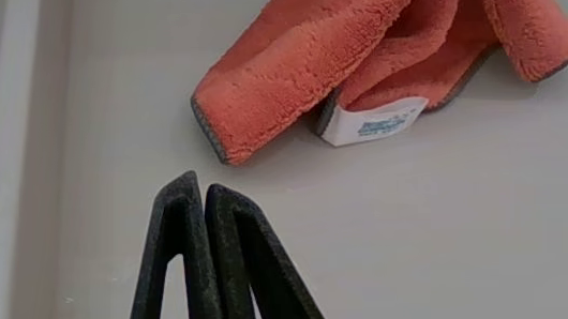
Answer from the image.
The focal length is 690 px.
Q1. How far is the counter at pixel (542, 292) away from the towel at pixel (382, 24)? (Unit: millimetres)
A1. My estimate is 127 mm.

Q2. I'd like the distance from the camera to the counter at pixel (542, 292). (Unit: millimetres)
A2. Around 298 mm.

Q3. Compare the depth of the point at (8, 291) and the towel at pixel (382, 24). Which is farther?
A3. It would be the towel at pixel (382, 24).

